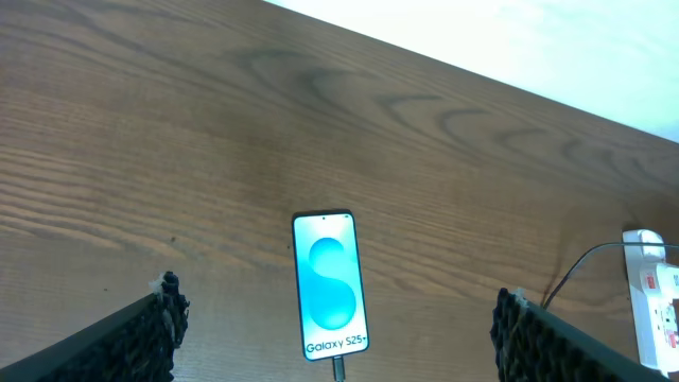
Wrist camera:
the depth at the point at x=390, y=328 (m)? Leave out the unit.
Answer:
0.408
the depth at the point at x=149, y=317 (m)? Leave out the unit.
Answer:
0.084
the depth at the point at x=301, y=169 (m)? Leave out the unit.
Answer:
0.425
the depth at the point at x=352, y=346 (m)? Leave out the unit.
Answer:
0.382
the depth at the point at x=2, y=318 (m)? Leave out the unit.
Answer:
0.304
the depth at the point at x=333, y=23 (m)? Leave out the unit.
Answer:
0.494
